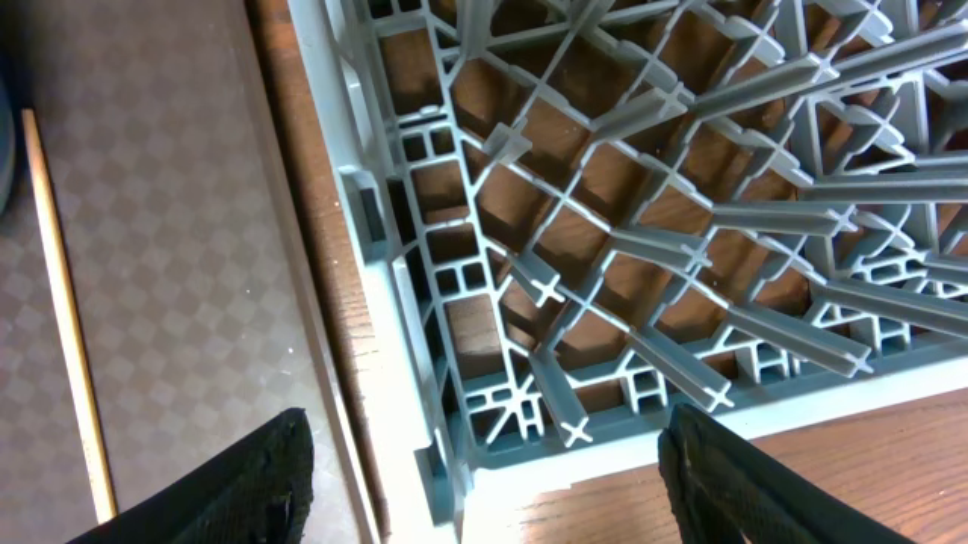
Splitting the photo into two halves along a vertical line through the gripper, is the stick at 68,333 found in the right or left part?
left
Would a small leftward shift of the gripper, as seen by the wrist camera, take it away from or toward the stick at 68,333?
toward
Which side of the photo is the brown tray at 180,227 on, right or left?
left
